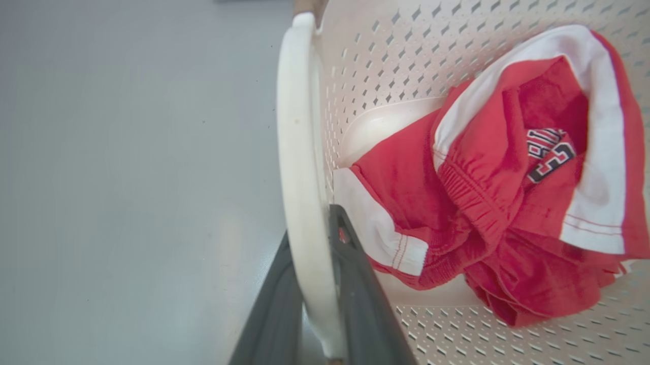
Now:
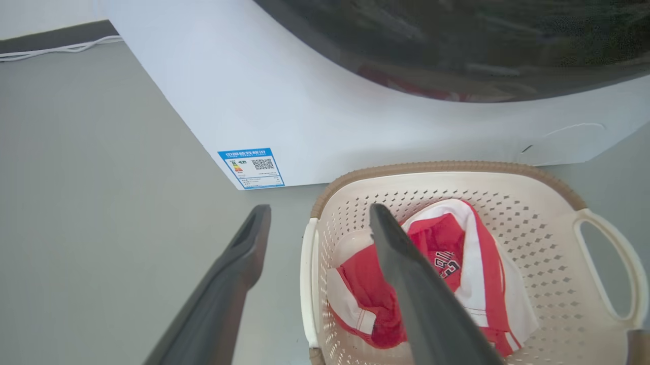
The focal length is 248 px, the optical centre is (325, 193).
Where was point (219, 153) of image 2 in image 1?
out of view
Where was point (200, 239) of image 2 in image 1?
[173, 30]
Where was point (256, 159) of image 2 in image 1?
out of view
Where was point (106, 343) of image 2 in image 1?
[95, 116]
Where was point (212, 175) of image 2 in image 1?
out of view
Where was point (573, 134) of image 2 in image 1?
out of view
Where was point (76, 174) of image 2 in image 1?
out of view
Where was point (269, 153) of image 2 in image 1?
out of view
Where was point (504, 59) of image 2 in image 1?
out of view
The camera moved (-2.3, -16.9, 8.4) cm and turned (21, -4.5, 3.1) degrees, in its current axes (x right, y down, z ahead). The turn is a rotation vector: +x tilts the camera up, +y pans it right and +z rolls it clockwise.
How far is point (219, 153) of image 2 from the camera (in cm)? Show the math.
Match in image 1: out of view, so can't triangulate
Depth by eye ≈ 31.6 cm
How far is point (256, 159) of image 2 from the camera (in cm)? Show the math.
Match in image 1: out of view, so can't triangulate
Depth by eye ≈ 33.2 cm
